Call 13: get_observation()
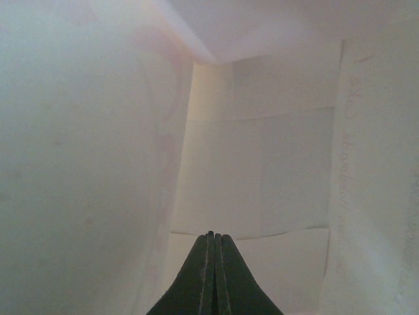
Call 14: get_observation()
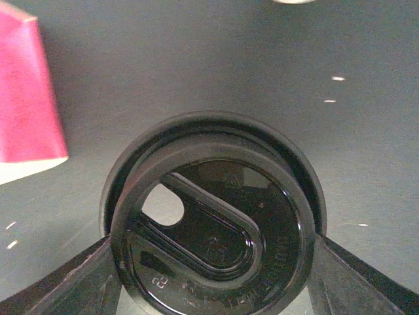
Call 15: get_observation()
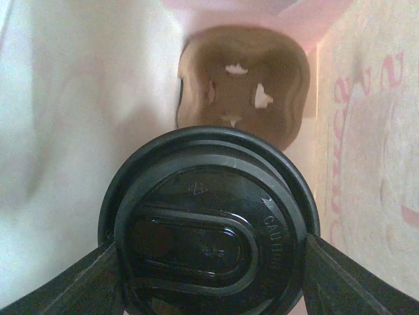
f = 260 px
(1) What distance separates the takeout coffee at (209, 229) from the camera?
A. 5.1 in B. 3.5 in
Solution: B.
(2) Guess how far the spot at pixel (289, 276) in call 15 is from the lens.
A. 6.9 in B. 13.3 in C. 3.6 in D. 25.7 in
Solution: C.
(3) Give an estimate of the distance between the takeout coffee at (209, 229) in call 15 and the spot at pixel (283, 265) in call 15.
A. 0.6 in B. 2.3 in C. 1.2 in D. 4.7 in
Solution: C.
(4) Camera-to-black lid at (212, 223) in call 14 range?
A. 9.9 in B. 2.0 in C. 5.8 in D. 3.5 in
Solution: D.
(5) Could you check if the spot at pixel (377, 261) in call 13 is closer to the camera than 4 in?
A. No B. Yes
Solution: A.
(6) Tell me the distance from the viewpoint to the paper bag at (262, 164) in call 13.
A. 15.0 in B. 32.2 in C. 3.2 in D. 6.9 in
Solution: D.
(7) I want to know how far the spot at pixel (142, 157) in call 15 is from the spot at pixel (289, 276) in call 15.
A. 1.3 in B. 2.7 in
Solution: B.
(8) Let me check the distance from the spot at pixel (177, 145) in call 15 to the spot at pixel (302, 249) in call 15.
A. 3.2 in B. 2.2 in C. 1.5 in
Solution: B.
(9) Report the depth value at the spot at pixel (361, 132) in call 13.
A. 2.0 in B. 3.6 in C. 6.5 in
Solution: C.
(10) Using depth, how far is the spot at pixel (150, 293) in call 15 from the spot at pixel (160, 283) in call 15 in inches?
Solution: 0.2 in.
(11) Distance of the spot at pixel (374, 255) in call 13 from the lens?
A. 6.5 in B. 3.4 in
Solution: A.
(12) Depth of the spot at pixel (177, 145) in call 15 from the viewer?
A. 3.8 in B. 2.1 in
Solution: A.
